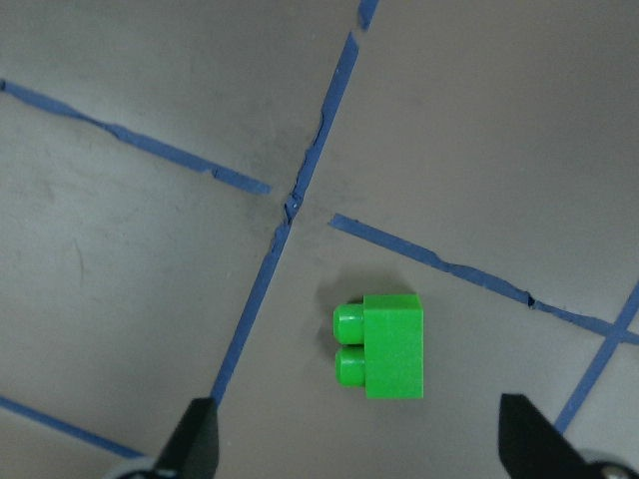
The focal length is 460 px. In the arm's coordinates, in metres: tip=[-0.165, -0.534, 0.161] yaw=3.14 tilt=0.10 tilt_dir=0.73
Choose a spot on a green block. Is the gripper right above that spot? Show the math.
Green block: pixel (385, 345)
Spot straight below the gripper: (357, 286)
Offset right in the picture ~ 0.018 m
Offset up in the picture ~ -0.031 m
Picture right, in the arm's axes = (cos(yaw), sin(yaw)) = (cos(3.14), sin(3.14)) = (-1.000, 0.002)
Picture up, in the arm's axes = (-sin(yaw), cos(yaw)) = (-0.002, -1.000)
Move = offset right * picture right + offset up * picture up = 0.018 * (-1.000, 0.002) + (-0.031) * (-0.002, -1.000) = (-0.018, 0.031) m
Target = tip + move = (-0.165, -0.534) + (-0.018, 0.031) = (-0.183, -0.503) m
Length of the move = sqrt((-0.018)**2 + 0.031**2) = 0.036 m
Lined up (within 0.02 m)? 0.036 >= 0.02, so no
